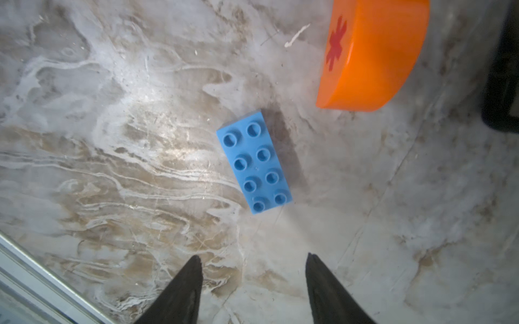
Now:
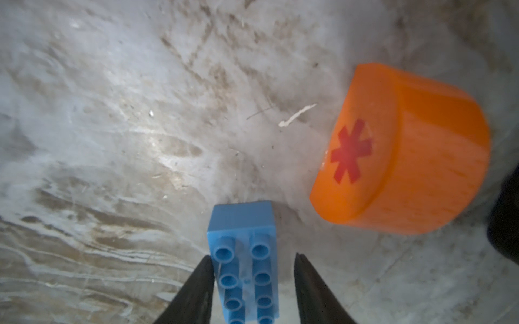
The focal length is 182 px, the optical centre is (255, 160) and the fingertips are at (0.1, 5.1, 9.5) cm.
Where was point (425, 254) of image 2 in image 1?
[429, 151]
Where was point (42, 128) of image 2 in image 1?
[128, 76]
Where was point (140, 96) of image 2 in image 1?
[188, 41]
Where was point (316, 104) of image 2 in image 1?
[310, 23]
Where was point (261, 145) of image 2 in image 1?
[273, 65]
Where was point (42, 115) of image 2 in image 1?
[128, 66]
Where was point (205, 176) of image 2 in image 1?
[235, 97]
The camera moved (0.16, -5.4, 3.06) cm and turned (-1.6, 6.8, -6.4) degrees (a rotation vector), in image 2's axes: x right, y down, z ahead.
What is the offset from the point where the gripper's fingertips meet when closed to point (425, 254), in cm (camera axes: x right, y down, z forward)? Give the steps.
Same point in image 1: (429, 151)
Lens distortion: small, but non-square pixels can throw off triangulation
Depth by eye ≈ 11.9 cm
Right of the camera ≈ 11.1 cm
Down from the camera ≈ 5.7 cm
Offset = (right, down, depth) − fingertips = (11.1, 5.7, 11.9) − (0.1, 5.1, 9.5) = (11.0, 0.6, 2.4) cm
Is that point where the fingertips would close? no
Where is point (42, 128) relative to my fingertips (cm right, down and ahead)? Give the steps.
Same point in image 1: (128, 76)
Lens distortion: small
Without the rotation = (128, 76) rotated by (1.6, -6.8, 6.4) degrees = (103, 45)
Shift in y = 45 − 128 = -83 px
Pixels from centre = 45 − 160 = -115 px
Depth = (focal length × move down − pixels from centre × move ahead) / shift = (182 × (-5.4) − (-115) × 3.06) / (-83) = (-982.8 − (-351.9)) / (-83) = -630.9 / (-83) = 7.6 cm
Right of the camera = (x − centre x) × depth / focal length = (42 − 255) × 7.6 / 182 = -8.9 cm
Down from the camera = (y − centre y) × depth / focal length = (128 − 160) × 7.6 / 182 = -1.3 cm
Offset = (right, down, depth) − fingertips = (-8.9, -1.3, 7.6) − (0.1, 5.1, 9.5) = (-9.0, -6.4, -1.9) cm
Is that point where the fingertips would close? no
